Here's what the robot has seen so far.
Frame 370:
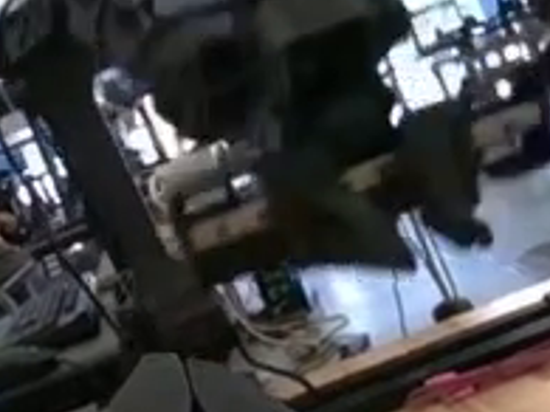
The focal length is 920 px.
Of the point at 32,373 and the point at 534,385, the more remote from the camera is the point at 32,373.
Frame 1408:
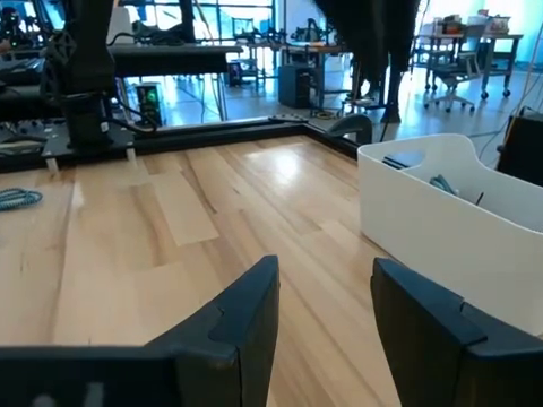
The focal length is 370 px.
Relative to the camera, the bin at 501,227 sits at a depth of 21.0 centimetres.
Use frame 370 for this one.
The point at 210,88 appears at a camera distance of 50.5 centimetres.
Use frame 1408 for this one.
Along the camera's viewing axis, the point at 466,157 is 37.3 centimetres out.
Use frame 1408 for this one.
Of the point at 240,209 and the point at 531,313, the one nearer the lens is the point at 531,313.
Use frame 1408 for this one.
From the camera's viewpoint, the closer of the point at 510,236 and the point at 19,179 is the point at 510,236.
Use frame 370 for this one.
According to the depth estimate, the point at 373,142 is 43.9 centimetres from the camera.
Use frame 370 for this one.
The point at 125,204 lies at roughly 74.5 centimetres from the camera.
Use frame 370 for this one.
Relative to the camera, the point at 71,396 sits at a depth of 109.1 centimetres.
